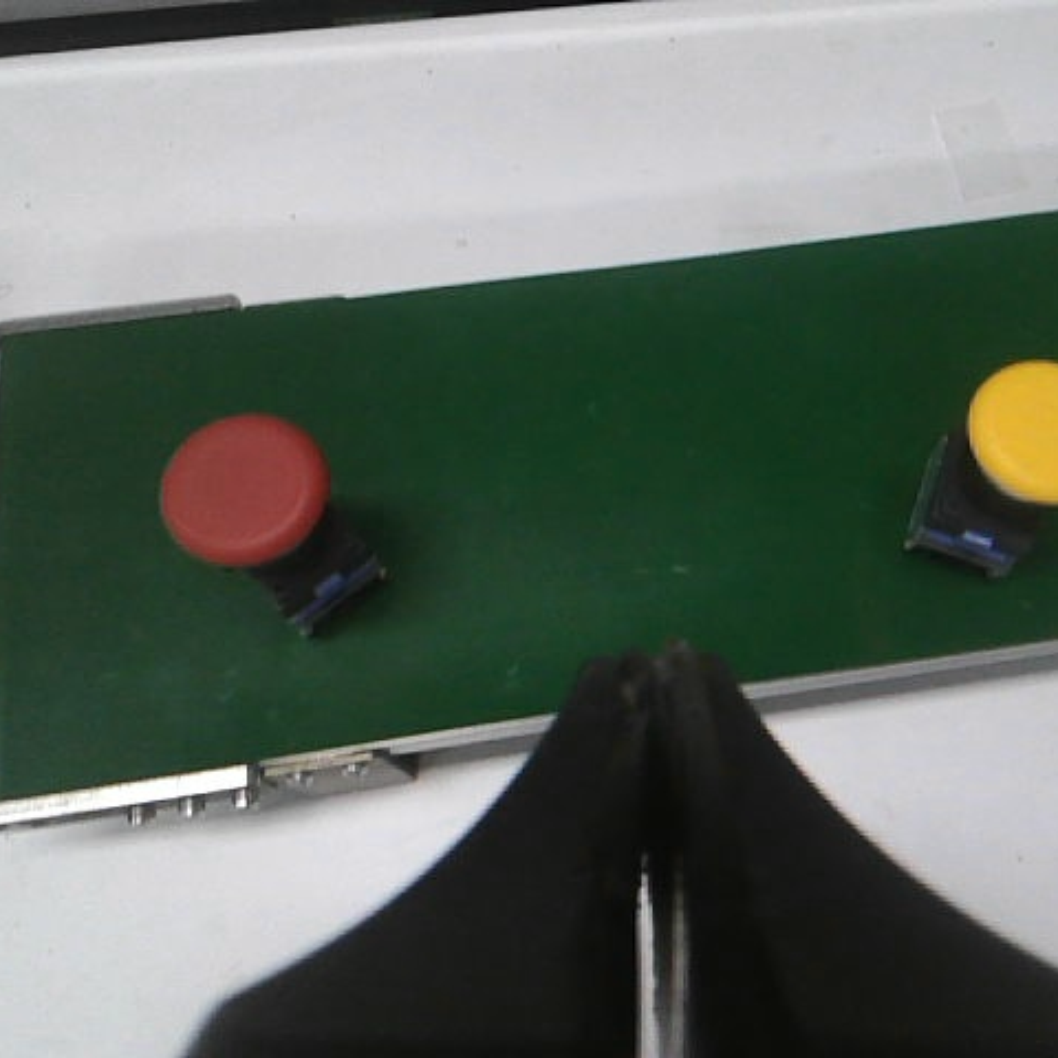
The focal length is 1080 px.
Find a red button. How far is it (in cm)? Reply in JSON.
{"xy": [247, 479], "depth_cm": 26.7}
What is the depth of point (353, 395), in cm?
34.7
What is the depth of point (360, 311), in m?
0.357
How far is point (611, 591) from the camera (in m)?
0.328
